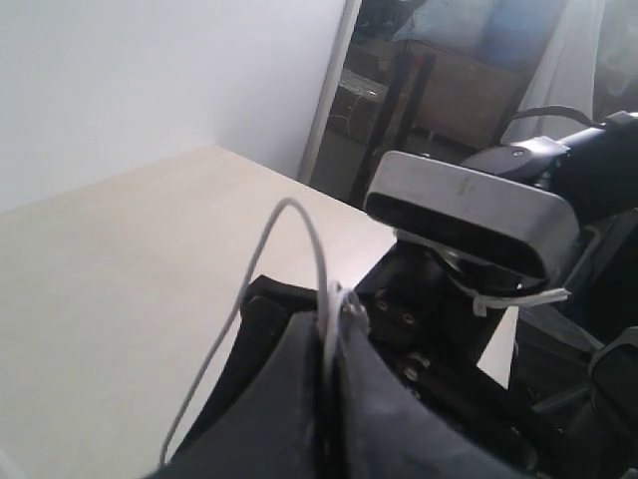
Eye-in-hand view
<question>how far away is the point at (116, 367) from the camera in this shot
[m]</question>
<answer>0.519 meters.</answer>
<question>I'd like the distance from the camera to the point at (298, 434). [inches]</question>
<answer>2.7 inches.</answer>
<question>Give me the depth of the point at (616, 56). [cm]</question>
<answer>229.0 centimeters.</answer>
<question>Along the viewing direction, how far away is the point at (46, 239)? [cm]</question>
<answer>67.1 centimeters.</answer>
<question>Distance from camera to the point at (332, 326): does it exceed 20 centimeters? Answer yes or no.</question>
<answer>No.</answer>
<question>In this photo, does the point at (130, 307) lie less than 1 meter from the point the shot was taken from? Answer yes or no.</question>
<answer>Yes.</answer>
